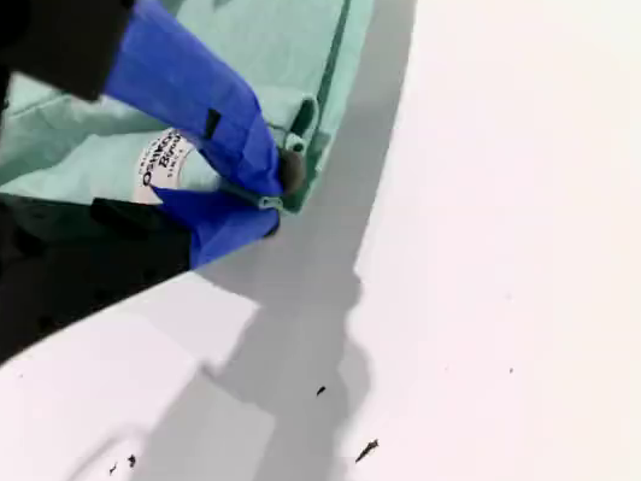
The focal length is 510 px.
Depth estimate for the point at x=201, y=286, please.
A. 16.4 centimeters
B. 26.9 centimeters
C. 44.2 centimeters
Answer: A
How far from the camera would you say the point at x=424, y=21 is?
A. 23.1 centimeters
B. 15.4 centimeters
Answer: B
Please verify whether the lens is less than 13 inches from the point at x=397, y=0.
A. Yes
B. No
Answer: A
